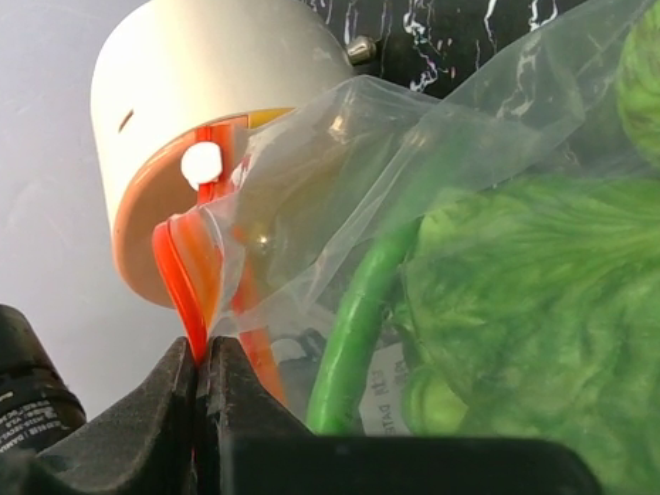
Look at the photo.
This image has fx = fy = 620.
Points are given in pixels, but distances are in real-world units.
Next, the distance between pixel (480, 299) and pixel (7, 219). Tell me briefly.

approx 24 inches

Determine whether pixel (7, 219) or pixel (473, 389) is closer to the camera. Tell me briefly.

Pixel (473, 389).

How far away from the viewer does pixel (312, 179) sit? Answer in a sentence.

That's 9 inches.

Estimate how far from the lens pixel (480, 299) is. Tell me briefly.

10 inches from the camera.

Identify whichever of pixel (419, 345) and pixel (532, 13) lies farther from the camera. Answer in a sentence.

Pixel (532, 13) is more distant.

